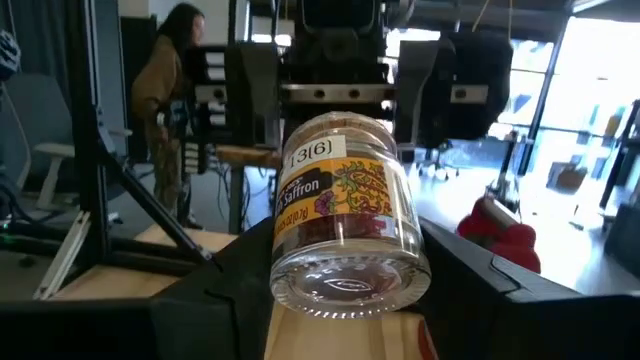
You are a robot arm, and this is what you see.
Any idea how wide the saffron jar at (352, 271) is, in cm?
3.5 centimeters

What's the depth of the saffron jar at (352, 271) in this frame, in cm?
7.2 centimeters

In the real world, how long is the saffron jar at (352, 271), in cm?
5.7 centimeters

